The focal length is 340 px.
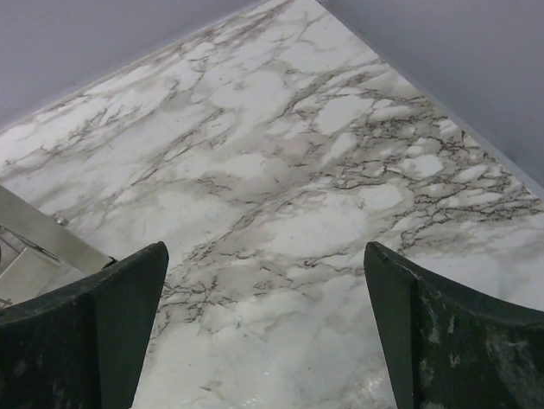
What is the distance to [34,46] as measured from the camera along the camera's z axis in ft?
1.517

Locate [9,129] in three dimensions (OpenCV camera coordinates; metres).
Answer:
(-0.384, -0.110, 0.494)

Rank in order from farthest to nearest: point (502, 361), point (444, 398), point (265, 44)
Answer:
point (265, 44), point (444, 398), point (502, 361)

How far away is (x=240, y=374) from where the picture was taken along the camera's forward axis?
0.703 feet

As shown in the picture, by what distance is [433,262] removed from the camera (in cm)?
21.9

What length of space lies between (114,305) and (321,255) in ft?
0.537

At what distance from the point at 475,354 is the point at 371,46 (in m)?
0.377

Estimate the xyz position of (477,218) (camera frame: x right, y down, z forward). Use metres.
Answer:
(0.140, 0.009, 0.227)

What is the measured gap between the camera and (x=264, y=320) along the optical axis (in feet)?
0.754

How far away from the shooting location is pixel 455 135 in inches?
10.60

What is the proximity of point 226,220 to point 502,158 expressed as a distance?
21.8 centimetres

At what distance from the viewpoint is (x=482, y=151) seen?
25.4 cm

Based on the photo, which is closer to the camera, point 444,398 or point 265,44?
point 444,398

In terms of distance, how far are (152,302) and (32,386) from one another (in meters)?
0.064

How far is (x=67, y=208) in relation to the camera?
35.5 centimetres

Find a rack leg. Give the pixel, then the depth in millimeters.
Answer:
[41,232], 232 millimeters

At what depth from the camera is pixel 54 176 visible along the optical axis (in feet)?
1.292

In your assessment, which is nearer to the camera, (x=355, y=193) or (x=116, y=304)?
(x=116, y=304)
